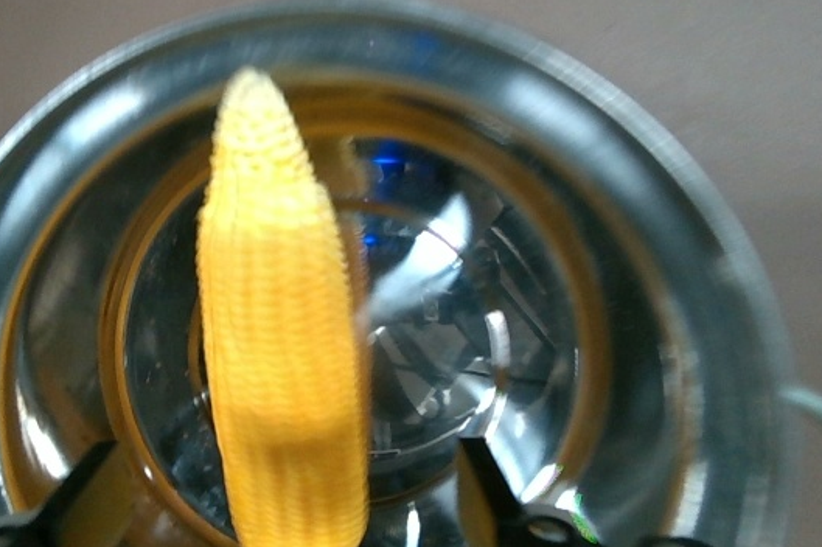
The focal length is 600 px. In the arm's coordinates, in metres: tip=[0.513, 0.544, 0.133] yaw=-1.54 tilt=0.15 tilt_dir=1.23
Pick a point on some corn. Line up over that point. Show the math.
Corn: at (283, 370)
Going straight down, the gripper lands at: (299, 439)
Offset right in the image ≈ -0.003 m
Offset up in the image ≈ 0.021 m
Image right, in the arm's axes = (cos(yaw), sin(yaw)) = (cos(-1.54), sin(-1.54)) = (0.031, -1.000)
Image up, in the arm's axes = (-sin(yaw), cos(yaw)) = (1.000, 0.031)
Move = offset right × image right + offset up × image up = -0.003 × (0.031, -1.000) + 0.021 × (1.000, 0.031) = (0.021, 0.004) m
Target = tip + move = (0.513, 0.544) + (0.021, 0.004) = (0.534, 0.548) m
Length of the move = √(0.021² + 0.004²) = 0.021 m
Lined up before moving (within 0.02 m)? 0.021 ≥ 0.02, so no
